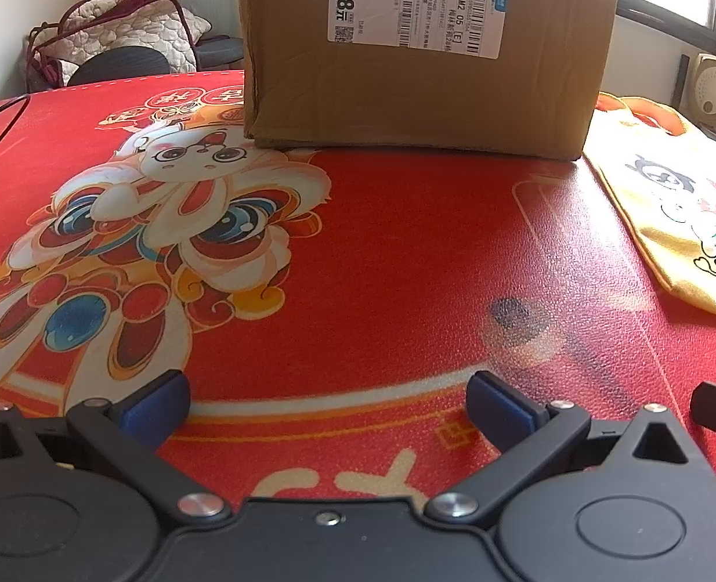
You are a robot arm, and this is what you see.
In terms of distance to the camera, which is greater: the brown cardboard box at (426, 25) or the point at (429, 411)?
the brown cardboard box at (426, 25)
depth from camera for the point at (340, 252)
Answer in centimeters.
approximately 22.4 cm
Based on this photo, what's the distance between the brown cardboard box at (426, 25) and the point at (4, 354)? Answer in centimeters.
approximately 33.1 cm
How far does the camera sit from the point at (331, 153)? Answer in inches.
approximately 12.5 in
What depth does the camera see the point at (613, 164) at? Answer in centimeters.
approximately 35.5 cm
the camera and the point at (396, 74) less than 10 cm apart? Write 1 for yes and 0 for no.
0
